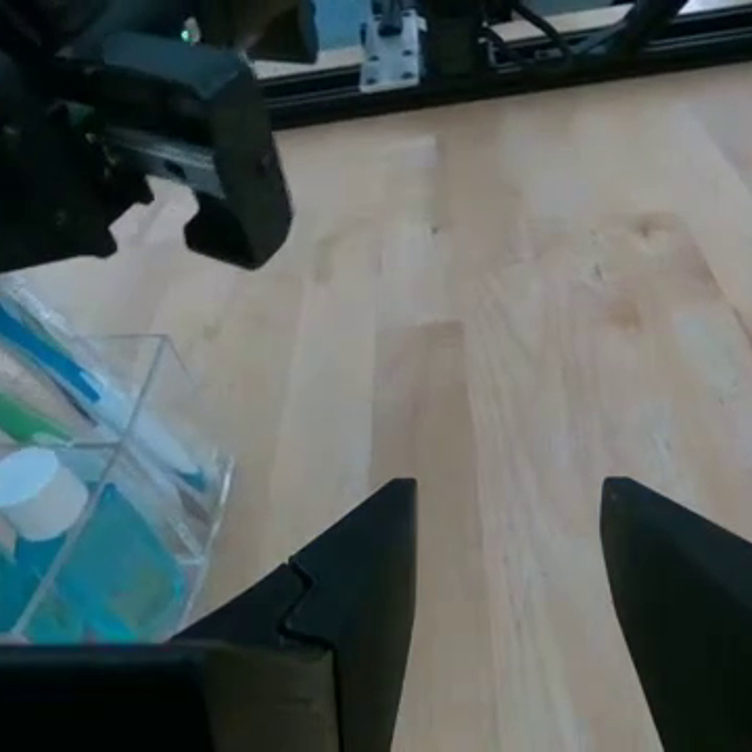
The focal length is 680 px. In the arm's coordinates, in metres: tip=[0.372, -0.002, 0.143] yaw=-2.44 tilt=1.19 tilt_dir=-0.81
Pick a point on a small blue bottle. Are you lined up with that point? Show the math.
Small blue bottle: at (120, 581)
Going straight down, the gripper lands: below the picture
Error right in the picture ≈ -0.138 m
Error up in the picture ≈ 0.058 m
Picture right, in the arm's axes = (cos(yaw), sin(yaw)) = (cos(-2.44), sin(-2.44)) = (-0.764, -0.645)
Picture up, in the arm's axes = (-sin(yaw), cos(yaw)) = (0.645, -0.764)
Move = error right · picture right + error up · picture up = -0.138 · (-0.764, -0.645) + 0.058 · (0.645, -0.764) = (0.143, 0.045) m
Goal = tip + move = (0.372, -0.002) + (0.143, 0.045) = (0.515, 0.043) m
Distance to move = √(0.143² + 0.045²) = 0.150 m
Lined up (within 0.02 m)? 0.150 ≥ 0.02, so no
